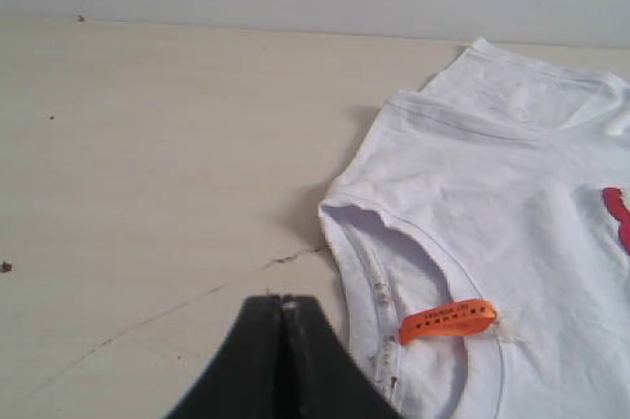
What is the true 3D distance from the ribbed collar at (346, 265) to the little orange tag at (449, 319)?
~7.5cm.
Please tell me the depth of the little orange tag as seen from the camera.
~32.6cm.
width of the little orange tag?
~1.5cm.
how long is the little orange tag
~5.0cm.
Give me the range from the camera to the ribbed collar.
~38.2cm.
